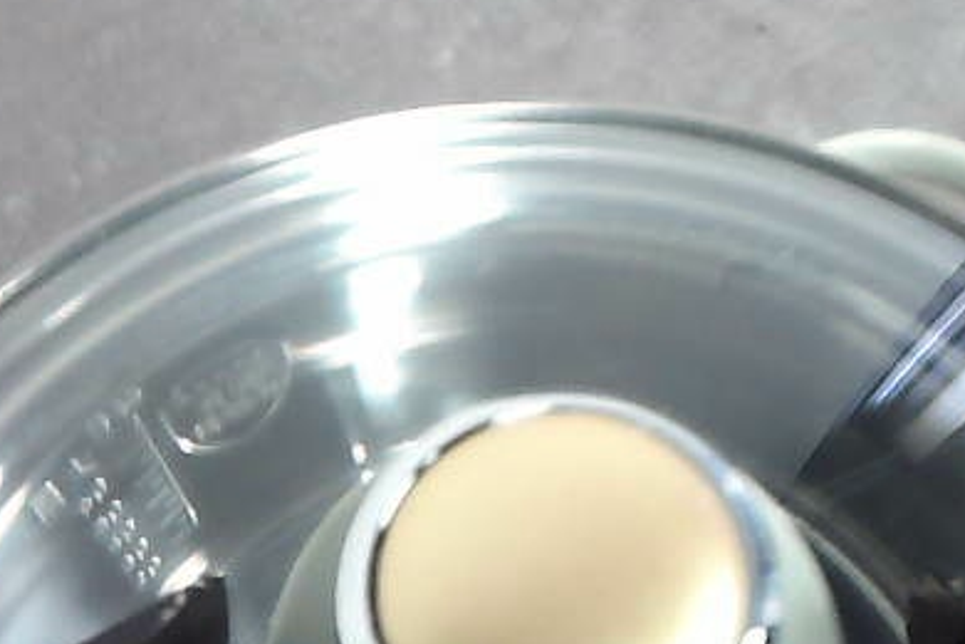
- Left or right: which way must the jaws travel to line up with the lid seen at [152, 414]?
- Left.
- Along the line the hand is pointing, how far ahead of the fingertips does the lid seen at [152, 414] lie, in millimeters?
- 70 mm.
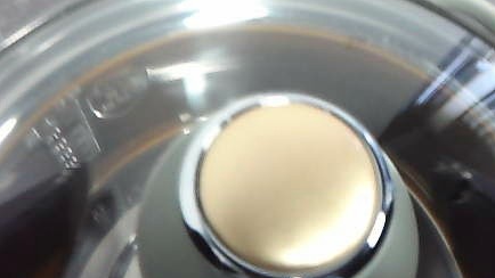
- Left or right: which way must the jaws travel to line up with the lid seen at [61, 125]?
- Left.
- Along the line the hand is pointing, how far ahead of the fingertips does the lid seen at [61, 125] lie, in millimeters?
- 57 mm.
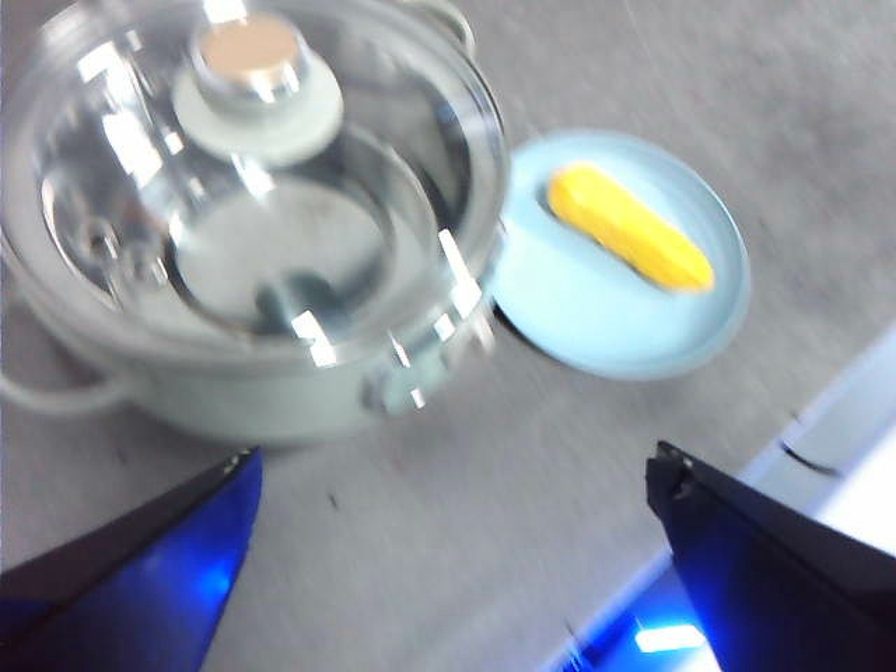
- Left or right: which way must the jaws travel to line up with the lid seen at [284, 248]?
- Left.
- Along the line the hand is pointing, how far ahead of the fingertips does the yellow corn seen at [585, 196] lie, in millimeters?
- 337 mm.
